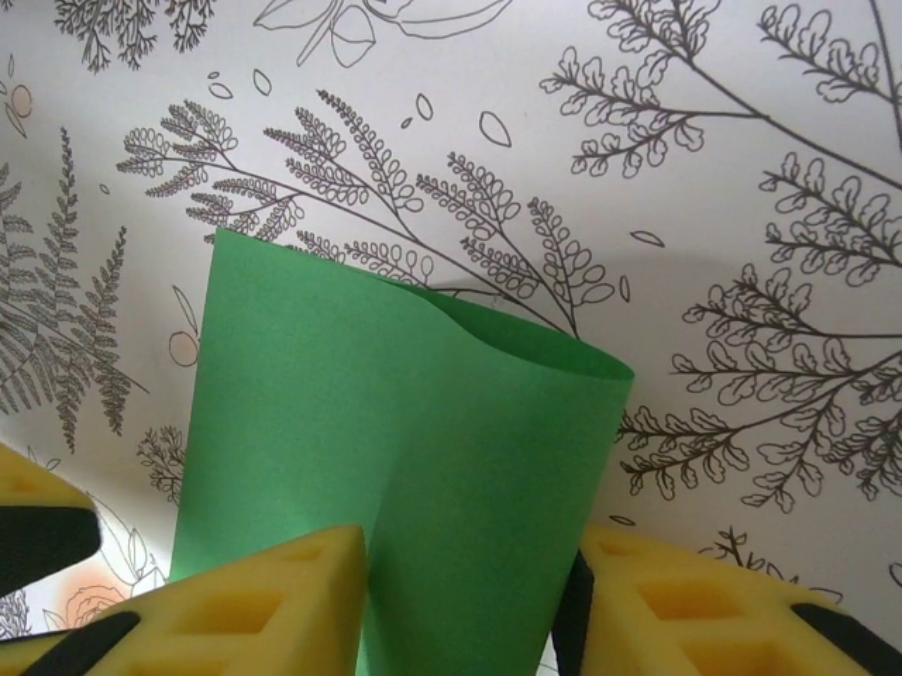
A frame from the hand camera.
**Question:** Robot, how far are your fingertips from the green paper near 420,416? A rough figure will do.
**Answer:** That's about 1 inch.

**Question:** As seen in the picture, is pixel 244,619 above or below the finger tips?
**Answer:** In the picture, pixel 244,619 is below the finger tips.

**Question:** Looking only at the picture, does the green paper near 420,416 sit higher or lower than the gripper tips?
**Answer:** The green paper near 420,416 is higher in the picture.

